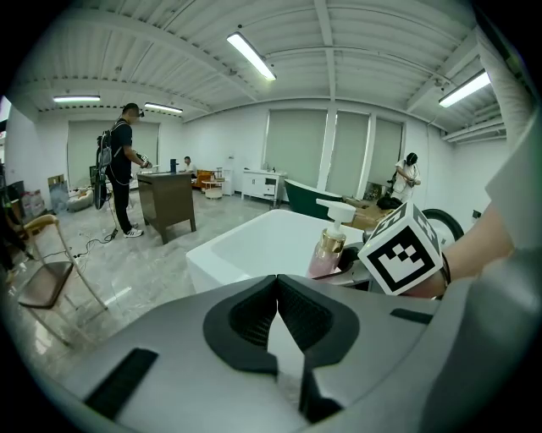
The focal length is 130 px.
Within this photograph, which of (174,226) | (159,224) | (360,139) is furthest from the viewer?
(360,139)

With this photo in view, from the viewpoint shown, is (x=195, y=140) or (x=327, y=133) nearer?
(x=327, y=133)

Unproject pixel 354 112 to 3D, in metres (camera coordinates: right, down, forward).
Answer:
(1.833, -2.312, 2.099)

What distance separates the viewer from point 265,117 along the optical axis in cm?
286.2

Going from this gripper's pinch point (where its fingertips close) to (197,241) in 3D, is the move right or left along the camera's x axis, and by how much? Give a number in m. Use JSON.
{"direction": "left", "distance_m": 0.907}

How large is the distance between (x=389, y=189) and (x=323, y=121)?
2176 mm

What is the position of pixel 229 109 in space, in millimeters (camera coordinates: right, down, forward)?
(-1289, -3211, 3119)

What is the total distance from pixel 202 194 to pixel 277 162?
2.26m

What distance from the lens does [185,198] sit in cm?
135.4

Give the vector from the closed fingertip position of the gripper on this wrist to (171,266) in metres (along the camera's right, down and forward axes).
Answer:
(-0.951, 0.433, 0.855)

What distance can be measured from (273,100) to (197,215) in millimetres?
3129

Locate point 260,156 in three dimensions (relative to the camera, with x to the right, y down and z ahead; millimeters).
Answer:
(-319, -1551, 3214)

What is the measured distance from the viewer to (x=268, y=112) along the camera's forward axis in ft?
9.19

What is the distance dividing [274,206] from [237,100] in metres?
3.18

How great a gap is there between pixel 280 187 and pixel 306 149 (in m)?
1.12

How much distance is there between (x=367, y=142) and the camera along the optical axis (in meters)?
2.24

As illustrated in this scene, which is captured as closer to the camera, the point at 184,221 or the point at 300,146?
the point at 184,221

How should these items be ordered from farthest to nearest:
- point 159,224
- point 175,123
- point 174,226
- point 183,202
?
point 175,123
point 174,226
point 183,202
point 159,224

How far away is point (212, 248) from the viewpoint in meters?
0.42

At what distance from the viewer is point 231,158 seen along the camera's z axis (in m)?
3.20

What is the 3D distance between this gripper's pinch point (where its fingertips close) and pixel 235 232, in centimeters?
45.6

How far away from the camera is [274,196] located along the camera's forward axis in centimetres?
288.9

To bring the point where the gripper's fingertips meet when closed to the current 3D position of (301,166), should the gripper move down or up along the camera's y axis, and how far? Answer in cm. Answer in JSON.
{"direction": "up", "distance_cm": 125.5}

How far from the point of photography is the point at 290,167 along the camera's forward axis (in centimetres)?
309.0

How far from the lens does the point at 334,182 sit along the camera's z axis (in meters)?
2.81

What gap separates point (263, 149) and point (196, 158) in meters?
2.76

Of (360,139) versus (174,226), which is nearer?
(174,226)
